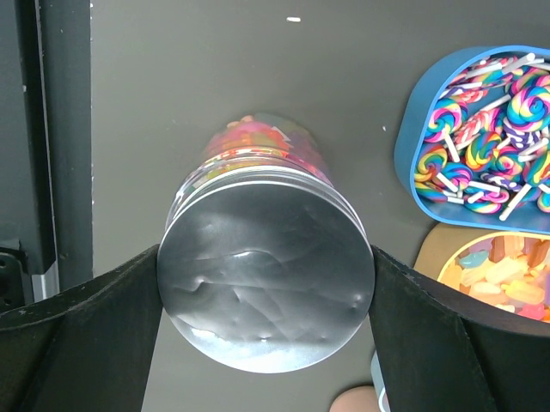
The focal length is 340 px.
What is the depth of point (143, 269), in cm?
11.5
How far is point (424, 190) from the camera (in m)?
0.216
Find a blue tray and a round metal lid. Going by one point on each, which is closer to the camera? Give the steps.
Blue tray: at (526, 219), depth ≈ 22.2 cm
Round metal lid: at (266, 268), depth ≈ 12.2 cm
Compare the depths: 12.2 < 22.2
Answer: round metal lid
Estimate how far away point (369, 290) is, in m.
0.126
